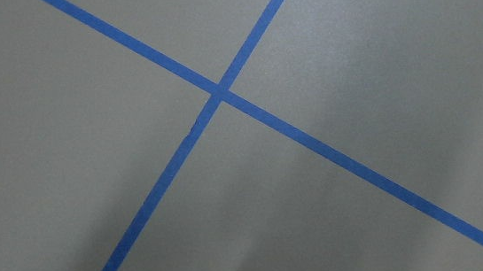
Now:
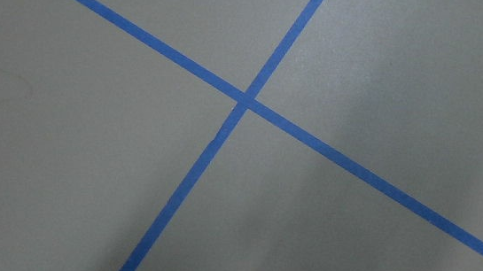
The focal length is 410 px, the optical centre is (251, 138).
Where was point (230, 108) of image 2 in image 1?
[204, 101]
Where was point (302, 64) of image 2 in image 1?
[276, 50]
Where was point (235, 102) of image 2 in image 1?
[208, 94]
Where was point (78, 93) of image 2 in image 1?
[44, 94]
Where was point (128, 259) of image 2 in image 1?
[107, 263]
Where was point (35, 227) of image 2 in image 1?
[8, 236]
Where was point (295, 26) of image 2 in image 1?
[267, 10]
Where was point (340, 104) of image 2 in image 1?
[318, 91]
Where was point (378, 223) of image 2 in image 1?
[361, 211]
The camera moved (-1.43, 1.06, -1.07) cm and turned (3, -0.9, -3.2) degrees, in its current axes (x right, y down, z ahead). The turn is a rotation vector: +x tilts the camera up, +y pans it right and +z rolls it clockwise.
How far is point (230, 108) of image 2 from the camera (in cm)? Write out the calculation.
In image 1: (204, 101)
Lens distortion: small
Corrected for the turn = (204, 101) rotated by (-3, 0.9, 3.2) degrees = (212, 120)
Parallax in x = 212 - 230 = -18 px
Pixels from centre = 212 - 251 = -39 px
Depth = (focal length * move right - pixels from centre * move ahead) / parallax = (410 * (-1.43) - (-39) * (-1.07)) / (-18) = (-586.3 - 41.73) / (-18) = -628.03 / (-18) = 34.9 cm
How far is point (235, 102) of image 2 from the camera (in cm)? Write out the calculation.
In image 1: (208, 94)
Lens distortion: small
Corrected for the turn = (208, 94) rotated by (-3, 0.9, 3.2) degrees = (217, 114)
Parallax in x = 217 - 235 = -18 px
Pixels from centre = 217 - 251 = -34 px
Depth = (focal length * move right - pixels from centre * move ahead) / parallax = (410 * (-1.43) - (-34) * (-1.07)) / (-18) = (-586.3 - 36.38) / (-18) = -622.68 / (-18) = 34.6 cm
